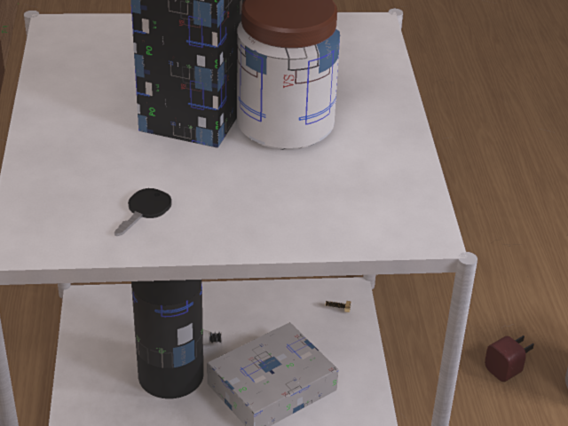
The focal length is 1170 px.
Input: depth from camera for the jar at (287, 71)
Use millimeters. Use a full sentence.
Output: The distance from the camera to the jar at (287, 71) comes out to 788 millimetres.
Input: I'd like the distance from the camera to point (142, 329). Use millimeters. Use a full sentence.
Output: In camera coordinates, point (142, 329) has a depth of 1011 millimetres.
Input: Find the distance between the plug at (506, 358) and the camera. Use millimeters. Use a full sentence.
Output: The plug at (506, 358) has a depth from the camera of 1076 millimetres.
